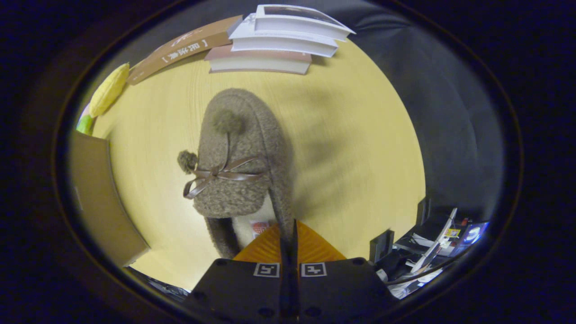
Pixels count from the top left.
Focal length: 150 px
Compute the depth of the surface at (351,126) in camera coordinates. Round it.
21 cm
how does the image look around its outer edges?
very dark, almost black
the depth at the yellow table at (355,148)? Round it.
21 cm
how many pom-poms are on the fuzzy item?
two pom-poms
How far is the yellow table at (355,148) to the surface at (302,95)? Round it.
13 cm
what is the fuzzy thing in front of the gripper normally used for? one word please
wearing
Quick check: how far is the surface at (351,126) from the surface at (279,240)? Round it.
21 cm
